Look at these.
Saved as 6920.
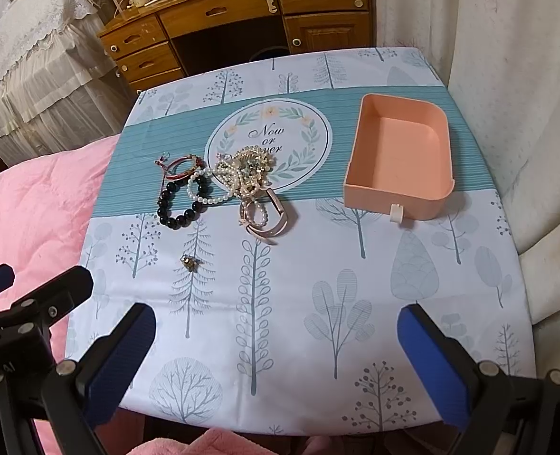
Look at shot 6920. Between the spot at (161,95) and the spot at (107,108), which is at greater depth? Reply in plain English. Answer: I think the spot at (107,108).
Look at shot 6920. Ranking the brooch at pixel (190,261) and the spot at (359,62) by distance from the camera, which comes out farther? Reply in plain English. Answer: The more distant is the spot at (359,62).
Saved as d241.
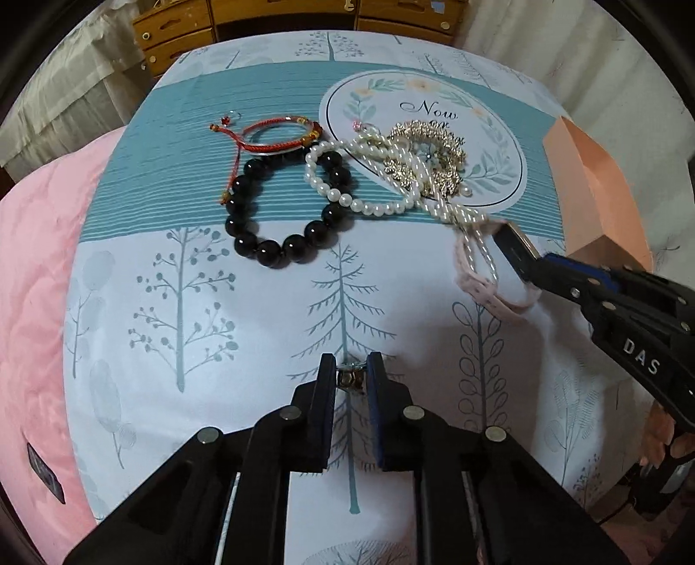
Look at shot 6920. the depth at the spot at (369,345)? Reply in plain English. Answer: Estimated at 0.286 m.
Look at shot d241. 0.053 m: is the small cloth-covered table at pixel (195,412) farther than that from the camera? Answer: Yes.
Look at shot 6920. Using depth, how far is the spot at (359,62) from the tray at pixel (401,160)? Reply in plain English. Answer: 0.265 m or so.
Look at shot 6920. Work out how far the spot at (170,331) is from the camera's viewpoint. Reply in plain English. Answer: About 0.336 m from the camera.
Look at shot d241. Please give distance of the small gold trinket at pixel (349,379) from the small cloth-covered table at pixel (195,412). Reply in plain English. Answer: About 0.094 m apart.
